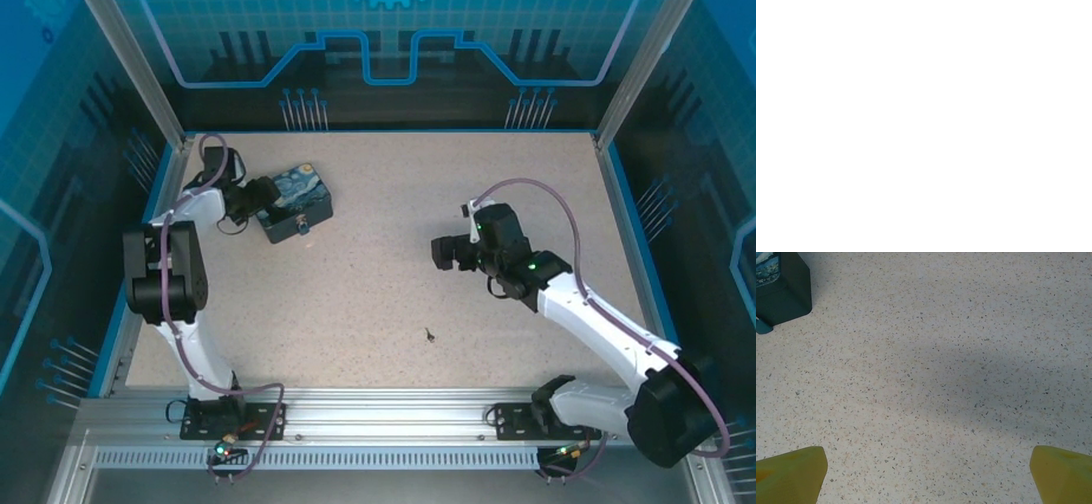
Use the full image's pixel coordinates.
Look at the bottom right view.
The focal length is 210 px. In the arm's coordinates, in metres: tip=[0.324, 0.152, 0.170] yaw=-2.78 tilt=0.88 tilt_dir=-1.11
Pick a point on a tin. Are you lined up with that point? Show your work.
Tin: pixel (785, 288)
Spot straight below the gripper: (945, 464)
Offset right in the image ≈ -0.223 m
Offset up in the image ≈ 0.244 m
Image right, in the arm's axes = (cos(yaw), sin(yaw)) = (cos(-2.78), sin(-2.78)) = (-0.935, -0.354)
Image up, in the arm's axes = (-sin(yaw), cos(yaw)) = (0.354, -0.935)
Move = offset right · image right + offset up · image up = -0.223 · (-0.935, -0.354) + 0.244 · (0.354, -0.935) = (0.295, -0.149) m
New position = tip + move = (0.324, 0.152) + (0.295, -0.149) = (0.619, 0.003) m
Length of the move = √(0.295² + (-0.149)²) = 0.330 m
Lined up (within 0.02 m)? 0.330 ≥ 0.02, so no
